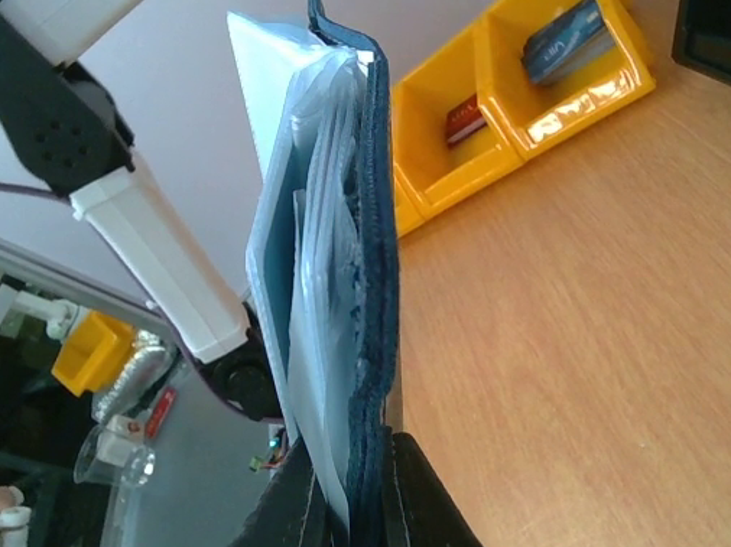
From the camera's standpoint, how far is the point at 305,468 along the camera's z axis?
2.99 inches

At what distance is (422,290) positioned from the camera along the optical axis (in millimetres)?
583

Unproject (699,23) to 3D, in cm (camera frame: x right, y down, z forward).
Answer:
(24.1, -18.0, 40.8)

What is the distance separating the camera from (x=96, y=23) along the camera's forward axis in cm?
37.6

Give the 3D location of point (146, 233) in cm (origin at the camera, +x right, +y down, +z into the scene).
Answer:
(-17.9, -3.3, 45.8)

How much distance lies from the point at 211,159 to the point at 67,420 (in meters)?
4.25

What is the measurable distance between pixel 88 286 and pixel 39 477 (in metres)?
3.52

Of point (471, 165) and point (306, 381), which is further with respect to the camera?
point (471, 165)

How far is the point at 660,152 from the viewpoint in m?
0.44

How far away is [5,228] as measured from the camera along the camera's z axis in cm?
76.4

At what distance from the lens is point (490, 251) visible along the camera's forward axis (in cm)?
53.4

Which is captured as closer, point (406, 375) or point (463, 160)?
point (406, 375)

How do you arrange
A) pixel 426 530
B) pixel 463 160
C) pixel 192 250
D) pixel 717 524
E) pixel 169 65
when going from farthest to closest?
1. pixel 169 65
2. pixel 463 160
3. pixel 192 250
4. pixel 717 524
5. pixel 426 530

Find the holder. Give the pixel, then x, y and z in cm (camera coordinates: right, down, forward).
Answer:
(344,253), at (-0.3, -0.3, 7.9)

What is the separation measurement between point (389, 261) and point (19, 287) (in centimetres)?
101.3

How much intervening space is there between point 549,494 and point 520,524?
30mm

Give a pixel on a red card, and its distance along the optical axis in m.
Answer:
[465, 121], 0.628 m

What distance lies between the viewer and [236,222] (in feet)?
2.70

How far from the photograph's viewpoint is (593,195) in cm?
47.1
